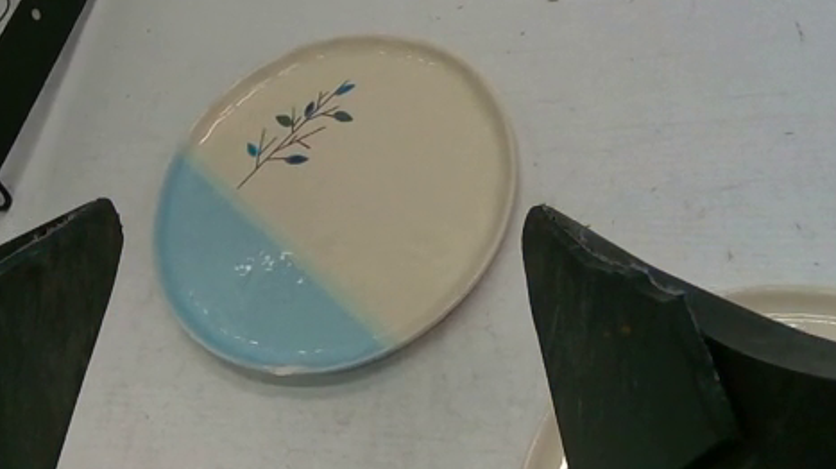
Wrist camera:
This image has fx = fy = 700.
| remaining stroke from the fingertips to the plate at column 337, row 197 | 13.6 centimeters. |
